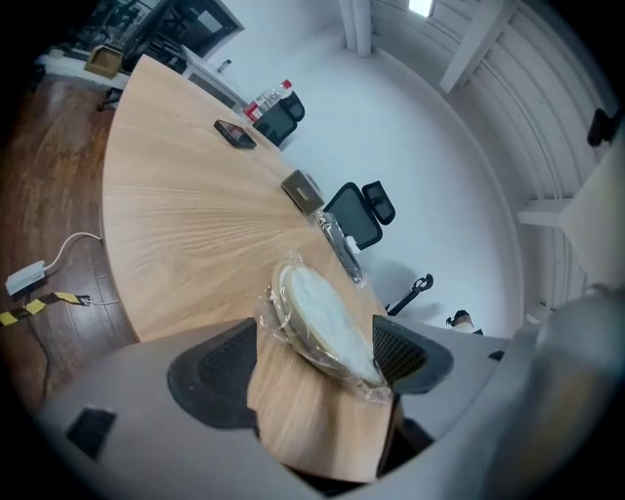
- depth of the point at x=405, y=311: 1.58 m
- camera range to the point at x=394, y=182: 1.37 m
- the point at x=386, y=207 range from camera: 1.07 m
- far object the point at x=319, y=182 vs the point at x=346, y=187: the point at x=319, y=182
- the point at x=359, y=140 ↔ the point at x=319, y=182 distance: 0.65 m
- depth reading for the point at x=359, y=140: 1.36 m
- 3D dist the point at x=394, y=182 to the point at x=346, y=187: 0.78 m
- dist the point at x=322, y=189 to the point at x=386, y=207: 0.75 m
